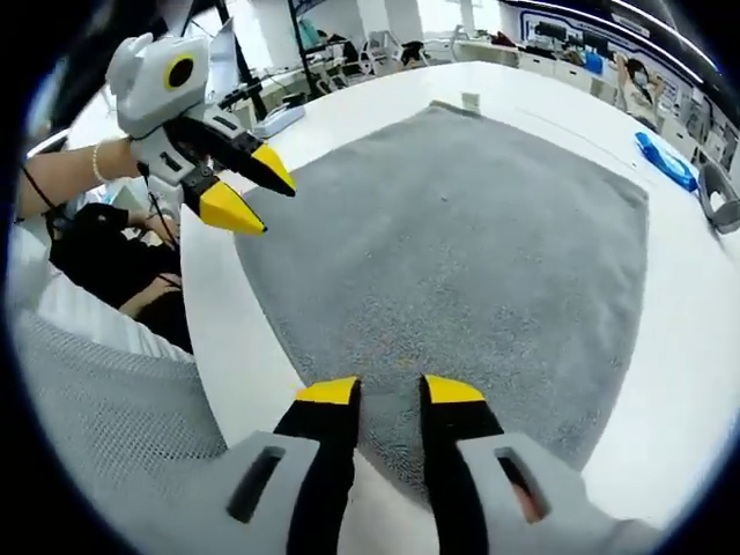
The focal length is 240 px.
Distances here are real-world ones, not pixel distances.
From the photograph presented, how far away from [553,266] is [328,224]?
184mm

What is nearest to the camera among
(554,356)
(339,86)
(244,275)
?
(554,356)

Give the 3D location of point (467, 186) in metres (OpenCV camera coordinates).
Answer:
(0.078, -0.077, 0.207)

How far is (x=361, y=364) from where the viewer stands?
0.134 m

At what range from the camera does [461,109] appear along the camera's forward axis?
31.3 cm

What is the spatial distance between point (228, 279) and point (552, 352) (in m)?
0.260

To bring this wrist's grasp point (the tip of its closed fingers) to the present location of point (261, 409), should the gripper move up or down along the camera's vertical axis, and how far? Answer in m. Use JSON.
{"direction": "down", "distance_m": 0.035}

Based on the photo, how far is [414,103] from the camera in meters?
0.369

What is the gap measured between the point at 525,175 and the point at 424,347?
203 mm

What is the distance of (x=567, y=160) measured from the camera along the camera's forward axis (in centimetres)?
22.1

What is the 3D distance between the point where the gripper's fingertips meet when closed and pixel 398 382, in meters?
0.008

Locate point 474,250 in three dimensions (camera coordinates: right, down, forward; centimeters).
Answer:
(6.5, -1.4, 16.6)

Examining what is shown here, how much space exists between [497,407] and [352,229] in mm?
166

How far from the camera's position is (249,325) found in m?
0.163

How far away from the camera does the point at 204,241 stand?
0.239 meters

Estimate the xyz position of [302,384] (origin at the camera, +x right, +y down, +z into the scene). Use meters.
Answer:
(-0.050, 0.070, 0.133)

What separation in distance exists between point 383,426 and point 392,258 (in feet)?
0.365

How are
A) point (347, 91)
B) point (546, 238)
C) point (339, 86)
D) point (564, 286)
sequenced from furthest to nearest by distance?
point (339, 86)
point (347, 91)
point (546, 238)
point (564, 286)

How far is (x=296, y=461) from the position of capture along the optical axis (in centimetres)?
4.9

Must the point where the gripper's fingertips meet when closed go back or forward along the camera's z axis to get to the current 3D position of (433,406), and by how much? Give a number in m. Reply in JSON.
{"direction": "back", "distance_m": 0.044}

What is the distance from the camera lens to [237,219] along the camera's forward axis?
139mm

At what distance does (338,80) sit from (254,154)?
2342 millimetres

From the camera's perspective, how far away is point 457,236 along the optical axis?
17.6 centimetres

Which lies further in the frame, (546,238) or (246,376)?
(546,238)

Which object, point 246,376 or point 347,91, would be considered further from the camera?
point 347,91

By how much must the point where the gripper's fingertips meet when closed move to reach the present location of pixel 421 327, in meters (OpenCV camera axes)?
(0.011, -0.021, 0.014)

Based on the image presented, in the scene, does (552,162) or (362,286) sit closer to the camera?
(362,286)
